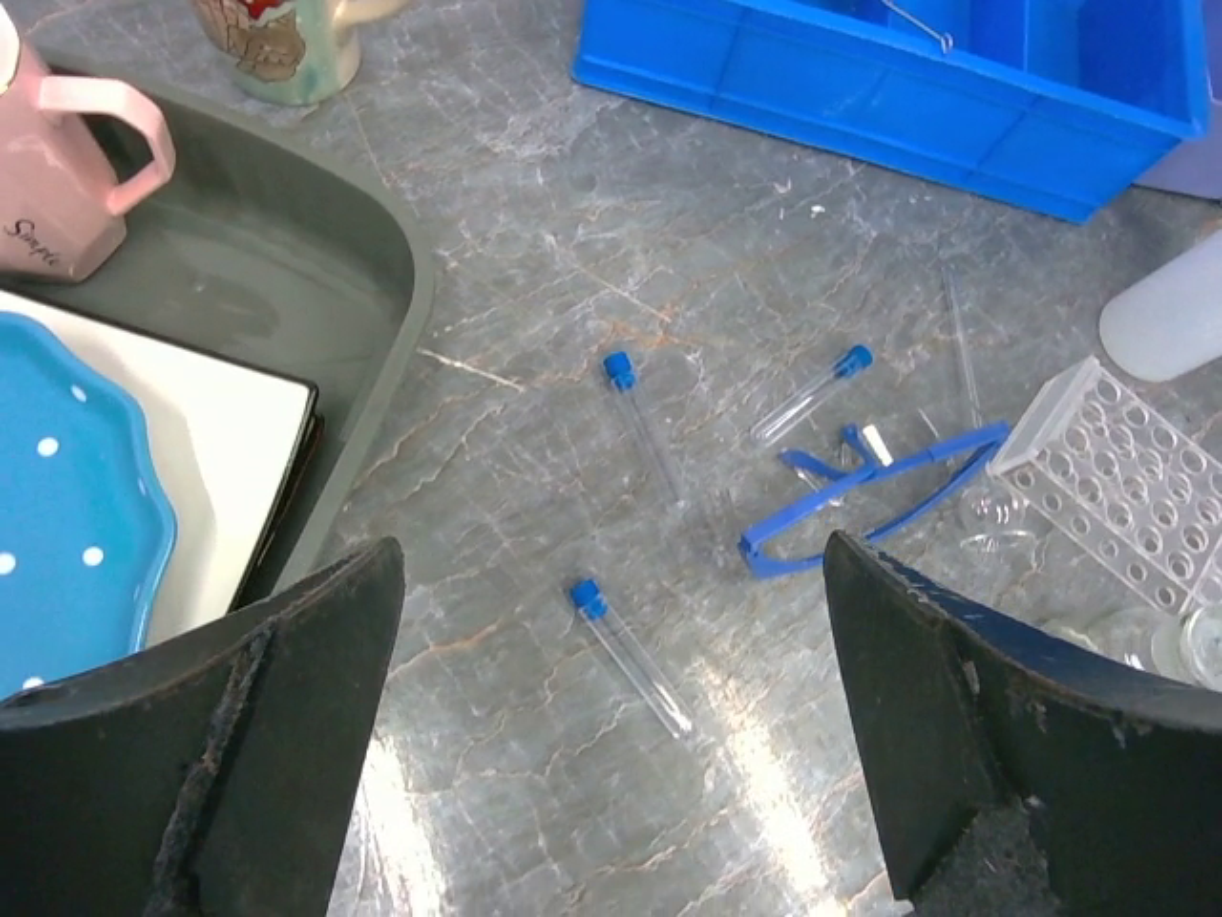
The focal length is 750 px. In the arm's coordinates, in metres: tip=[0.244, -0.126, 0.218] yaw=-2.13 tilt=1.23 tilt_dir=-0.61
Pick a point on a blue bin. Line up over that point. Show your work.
Blue bin: at (1054, 100)
Spot straight below the gripper: (554, 656)
Error right in the image ≈ 0.246 m
Error up in the image ≈ 0.273 m
Image right, in the arm's axes = (cos(yaw), sin(yaw)) = (cos(-2.13), sin(-2.13)) = (-0.531, -0.848)
Image up, in the arm's axes = (-sin(yaw), cos(yaw)) = (0.848, -0.531)
Move = error right × image right + error up × image up = 0.246 × (-0.531, -0.848) + 0.273 × (0.848, -0.531) = (0.101, -0.354) m
New position = tip + move = (0.244, -0.126) + (0.101, -0.354) = (0.345, -0.480) m
Length of the move = √(0.101² + (-0.354)²) = 0.368 m
Lined up to begin with (within 0.02 m)? 0.368 ≥ 0.02, so no
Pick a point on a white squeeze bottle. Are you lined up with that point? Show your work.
White squeeze bottle: at (1159, 329)
Spot straight below the gripper: (554, 656)
Error right in the image ≈ 0.327 m
Error up in the image ≈ 0.174 m
Image right, in the arm's axes = (cos(yaw), sin(yaw)) = (cos(-2.13), sin(-2.13)) = (-0.531, -0.848)
Image up, in the arm's axes = (-sin(yaw), cos(yaw)) = (0.848, -0.531)
Move = error right × image right + error up × image up = 0.327 × (-0.531, -0.848) + 0.174 × (0.848, -0.531) = (-0.026, -0.370) m
New position = tip + move = (0.244, -0.126) + (-0.026, -0.370) = (0.218, -0.496) m
Length of the move = √((-0.026)² + (-0.370)²) = 0.371 m
Lined up (within 0.02 m)? 0.371 ≥ 0.02, so no
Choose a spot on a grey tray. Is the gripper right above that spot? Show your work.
Grey tray: at (273, 258)
Spot straight below the gripper: (554, 656)
Error right in the image ≈ -0.148 m
Error up in the image ≈ 0.193 m
Image right, in the arm's axes = (cos(yaw), sin(yaw)) = (cos(-2.13), sin(-2.13)) = (-0.531, -0.848)
Image up, in the arm's axes = (-sin(yaw), cos(yaw)) = (0.848, -0.531)
Move = error right × image right + error up × image up = -0.148 × (-0.531, -0.848) + 0.193 × (0.848, -0.531) = (0.242, 0.023) m
New position = tip + move = (0.244, -0.126) + (0.242, 0.023) = (0.486, -0.103) m
Length of the move = √(0.242² + 0.023²) = 0.243 m
Lined up (within 0.02 m)? 0.243 ≥ 0.02, so no
